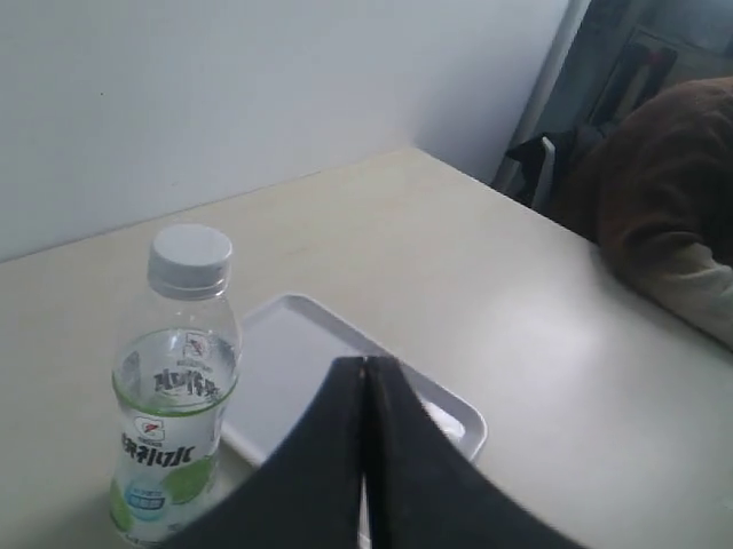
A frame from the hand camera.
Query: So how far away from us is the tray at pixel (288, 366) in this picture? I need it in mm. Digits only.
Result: 541
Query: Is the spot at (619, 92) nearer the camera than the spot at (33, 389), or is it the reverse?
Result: spot at (33, 389)
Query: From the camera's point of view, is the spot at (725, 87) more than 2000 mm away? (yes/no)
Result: no
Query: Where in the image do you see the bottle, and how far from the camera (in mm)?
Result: (170, 435), 318 mm
